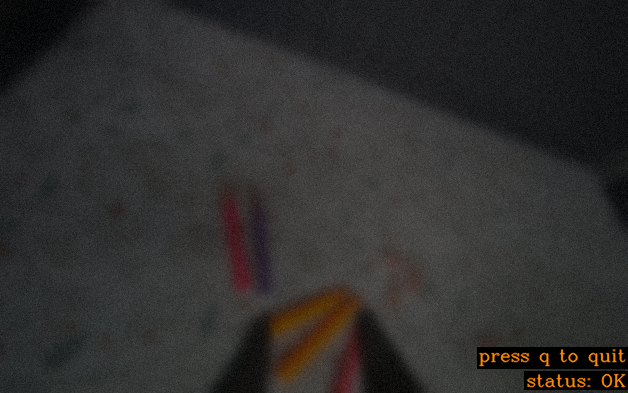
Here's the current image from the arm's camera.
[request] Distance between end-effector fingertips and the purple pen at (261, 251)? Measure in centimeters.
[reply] 16.9 cm
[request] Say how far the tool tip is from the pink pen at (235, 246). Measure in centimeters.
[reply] 17.4 cm
